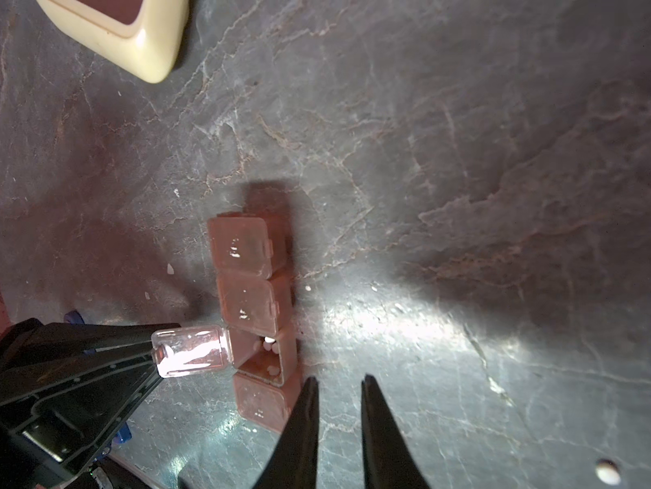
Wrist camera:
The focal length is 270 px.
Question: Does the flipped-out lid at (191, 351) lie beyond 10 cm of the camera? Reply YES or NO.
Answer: YES

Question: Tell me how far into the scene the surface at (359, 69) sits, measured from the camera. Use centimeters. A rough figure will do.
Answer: 11

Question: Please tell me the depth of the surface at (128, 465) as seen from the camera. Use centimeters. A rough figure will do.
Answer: 36

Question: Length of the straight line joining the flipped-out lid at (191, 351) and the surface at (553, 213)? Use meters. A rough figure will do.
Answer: 0.19

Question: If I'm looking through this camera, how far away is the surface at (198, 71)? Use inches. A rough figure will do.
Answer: 6

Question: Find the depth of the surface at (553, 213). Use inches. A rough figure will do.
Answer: 4

